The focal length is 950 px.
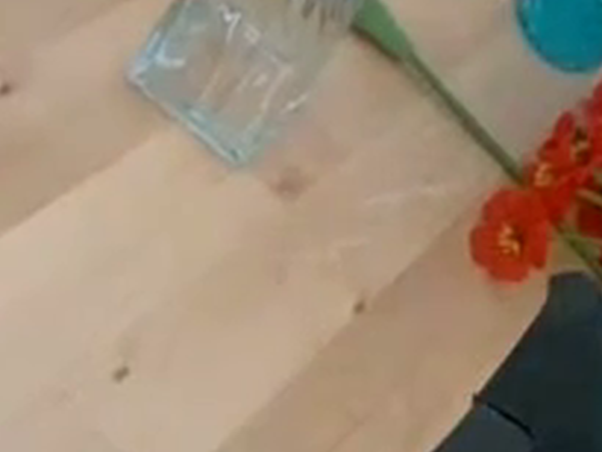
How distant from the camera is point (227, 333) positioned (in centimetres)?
32.7

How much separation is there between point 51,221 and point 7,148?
0.091 ft

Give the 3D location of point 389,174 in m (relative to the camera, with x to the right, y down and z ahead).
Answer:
(0.035, -0.020, 0.372)

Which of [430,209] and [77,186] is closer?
[77,186]

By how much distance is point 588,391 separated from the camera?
7.3 centimetres

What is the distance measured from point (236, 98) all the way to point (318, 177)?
4.5 centimetres

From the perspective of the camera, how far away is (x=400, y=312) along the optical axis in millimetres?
352

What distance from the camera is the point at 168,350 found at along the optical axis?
0.319 meters

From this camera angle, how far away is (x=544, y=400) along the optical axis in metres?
0.072

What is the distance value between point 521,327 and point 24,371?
0.176m

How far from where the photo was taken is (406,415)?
338 mm

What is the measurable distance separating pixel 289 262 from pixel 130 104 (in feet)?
0.253

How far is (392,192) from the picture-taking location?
0.370m

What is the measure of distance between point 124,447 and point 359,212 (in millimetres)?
116

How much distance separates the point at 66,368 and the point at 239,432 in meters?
0.056

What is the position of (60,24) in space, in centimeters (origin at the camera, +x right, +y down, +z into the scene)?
(-8.0, -7.0, 34.8)

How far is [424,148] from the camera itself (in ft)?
1.256

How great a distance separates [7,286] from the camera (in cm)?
31.0

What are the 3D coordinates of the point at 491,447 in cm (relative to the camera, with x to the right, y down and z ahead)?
(1.3, 1.5, 6.5)
